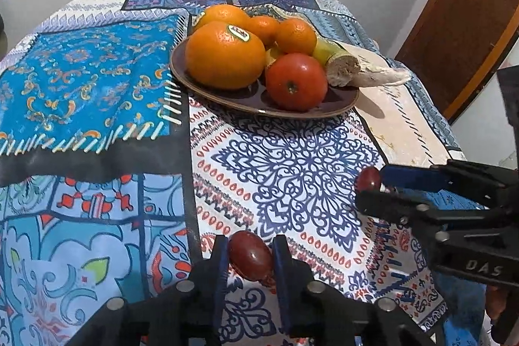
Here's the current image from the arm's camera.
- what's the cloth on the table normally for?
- It covers the table to protect and decorate it.
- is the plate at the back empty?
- No, it has fruit and other produce on it.
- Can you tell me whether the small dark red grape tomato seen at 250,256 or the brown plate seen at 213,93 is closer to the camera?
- The small dark red grape tomato.
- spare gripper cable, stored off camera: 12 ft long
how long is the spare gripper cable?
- 12 ft
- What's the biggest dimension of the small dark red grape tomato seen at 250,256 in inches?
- 1.1 in.
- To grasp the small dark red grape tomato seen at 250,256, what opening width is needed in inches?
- 0.8 in.
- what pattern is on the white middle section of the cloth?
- dark blue swirly floral medallion
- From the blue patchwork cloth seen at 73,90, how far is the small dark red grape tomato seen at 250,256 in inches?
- 8.0 in.
